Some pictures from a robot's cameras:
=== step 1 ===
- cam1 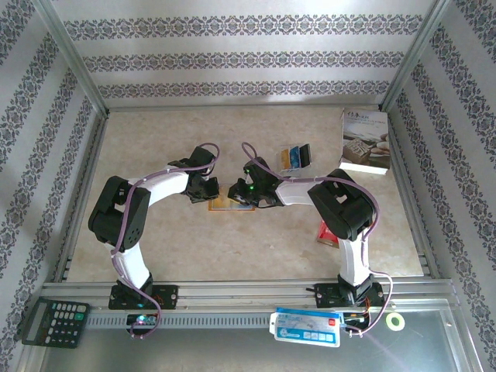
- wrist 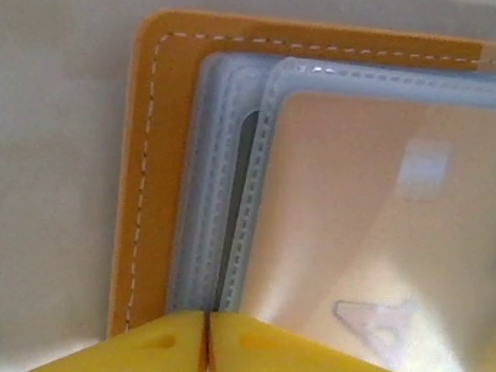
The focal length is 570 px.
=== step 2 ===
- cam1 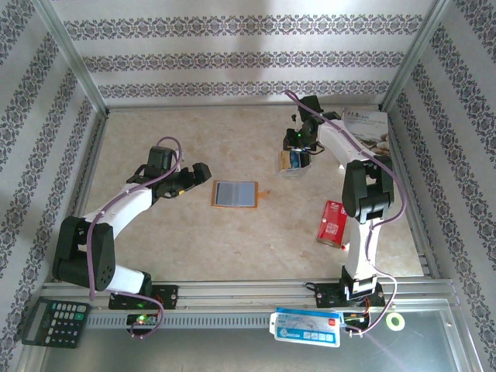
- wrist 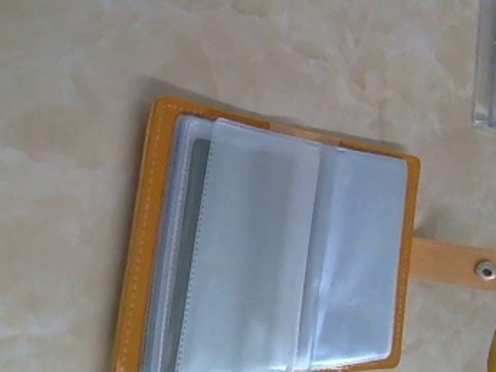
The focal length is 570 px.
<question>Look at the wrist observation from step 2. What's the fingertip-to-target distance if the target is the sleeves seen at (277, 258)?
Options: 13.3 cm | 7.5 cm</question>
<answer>13.3 cm</answer>
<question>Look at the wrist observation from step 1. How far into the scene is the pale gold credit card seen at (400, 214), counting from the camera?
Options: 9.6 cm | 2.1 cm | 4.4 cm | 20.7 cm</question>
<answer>9.6 cm</answer>
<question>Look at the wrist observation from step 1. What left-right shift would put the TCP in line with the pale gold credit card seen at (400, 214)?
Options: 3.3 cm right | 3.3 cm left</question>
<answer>3.3 cm right</answer>
